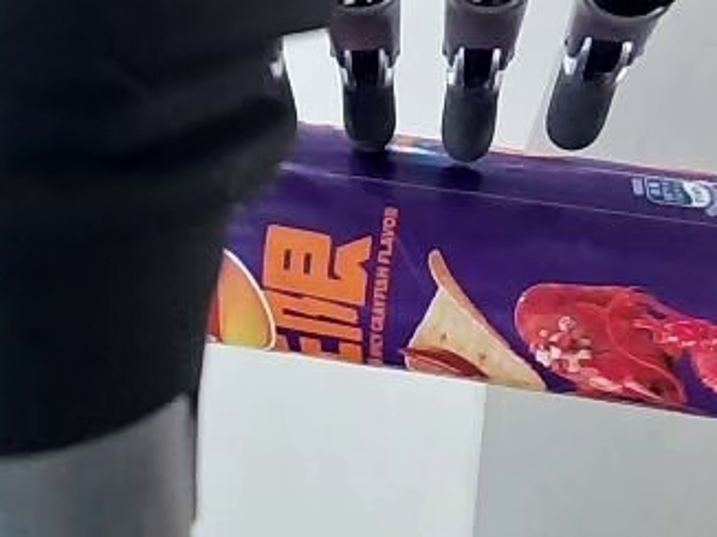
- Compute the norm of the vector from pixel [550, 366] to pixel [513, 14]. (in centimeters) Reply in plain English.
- The segment joining pixel [550, 366] and pixel [513, 14] has a length of 7.9 cm.
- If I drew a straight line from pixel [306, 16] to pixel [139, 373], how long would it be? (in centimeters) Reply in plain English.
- The actual distance between pixel [306, 16] and pixel [139, 373] is close to 3.6 cm.
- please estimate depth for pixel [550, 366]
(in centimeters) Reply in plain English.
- Measured from the camera, pixel [550, 366] is 15.7 cm away.
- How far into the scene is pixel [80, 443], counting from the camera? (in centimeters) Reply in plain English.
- Along the camera's viewing axis, pixel [80, 443] is 6.0 cm out.
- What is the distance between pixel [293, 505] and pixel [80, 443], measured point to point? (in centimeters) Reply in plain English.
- The actual distance between pixel [293, 505] and pixel [80, 443] is close to 62.9 cm.
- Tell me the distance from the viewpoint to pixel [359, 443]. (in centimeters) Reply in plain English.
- By my estimate, pixel [359, 443] is 65.9 cm from the camera.
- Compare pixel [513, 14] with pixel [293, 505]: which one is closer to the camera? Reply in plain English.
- The nearer to the camera, of pixel [513, 14] and pixel [293, 505], is pixel [513, 14].
